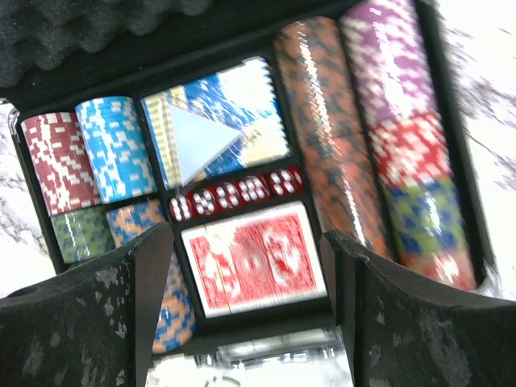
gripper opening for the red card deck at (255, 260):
9 centimeters
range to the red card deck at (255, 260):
22 centimeters
